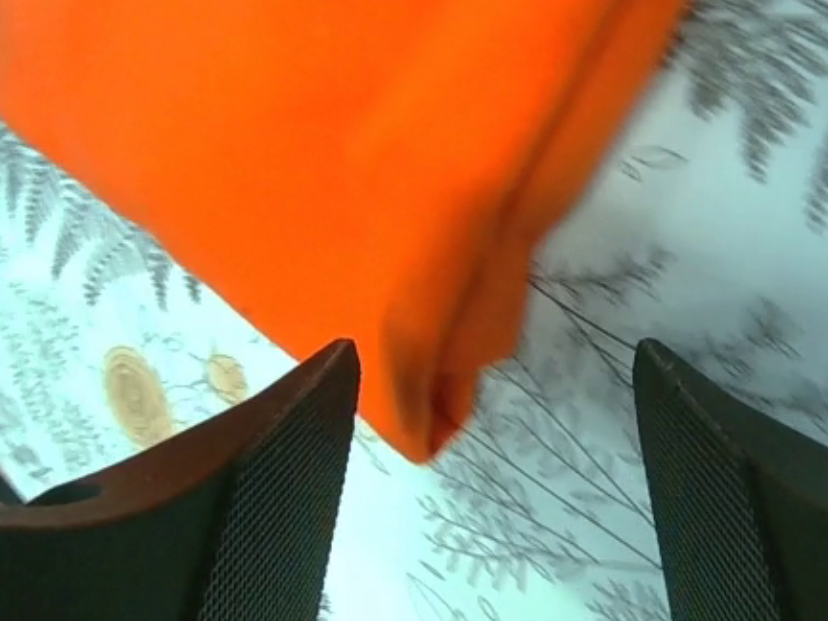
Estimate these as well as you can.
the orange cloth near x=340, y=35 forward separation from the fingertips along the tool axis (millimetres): 54
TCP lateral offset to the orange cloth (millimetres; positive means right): -32
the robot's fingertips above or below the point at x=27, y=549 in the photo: above
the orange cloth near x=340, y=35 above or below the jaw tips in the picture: above
